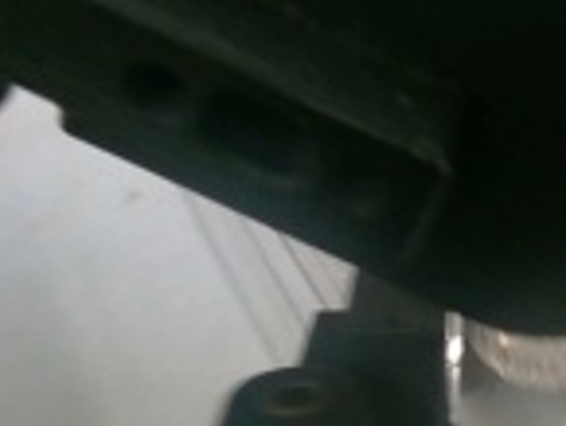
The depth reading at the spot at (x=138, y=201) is 27.4 cm.
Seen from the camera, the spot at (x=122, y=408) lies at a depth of 22.6 cm.
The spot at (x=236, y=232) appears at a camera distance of 25.8 cm.
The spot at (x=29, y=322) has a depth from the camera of 25.1 cm.
